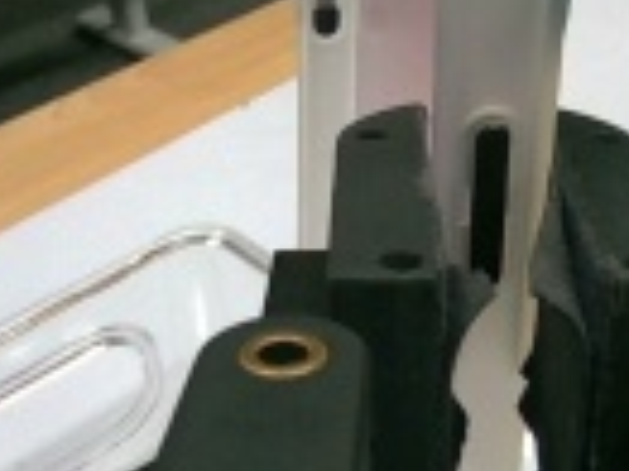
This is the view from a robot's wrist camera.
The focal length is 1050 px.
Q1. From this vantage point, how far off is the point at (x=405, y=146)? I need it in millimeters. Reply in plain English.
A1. That's 103 millimetres.

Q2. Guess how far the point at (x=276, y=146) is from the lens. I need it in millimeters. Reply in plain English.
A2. Depth: 406 millimetres.

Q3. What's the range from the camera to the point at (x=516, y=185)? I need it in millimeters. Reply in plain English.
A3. About 95 millimetres.

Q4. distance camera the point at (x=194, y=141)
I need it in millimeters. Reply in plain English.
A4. The point at (x=194, y=141) sits about 414 millimetres away.

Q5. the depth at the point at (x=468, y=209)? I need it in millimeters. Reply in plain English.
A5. 97 millimetres or so.

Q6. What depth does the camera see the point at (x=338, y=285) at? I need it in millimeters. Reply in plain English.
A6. The depth is 83 millimetres.

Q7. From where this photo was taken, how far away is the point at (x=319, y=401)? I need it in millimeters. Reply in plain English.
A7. The point at (x=319, y=401) sits about 72 millimetres away.

